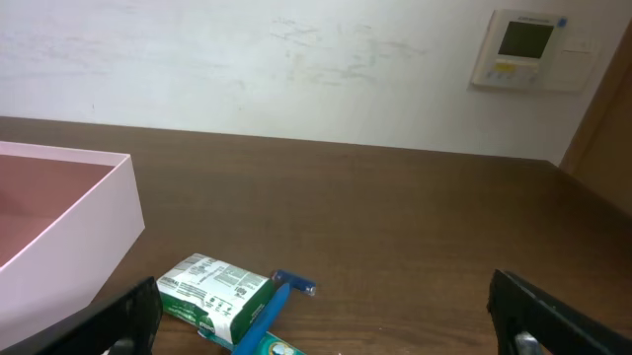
Getting the fingertips onto the green-white box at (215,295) requires moving 76 mm to the left, 116 mm down and 115 mm forward.
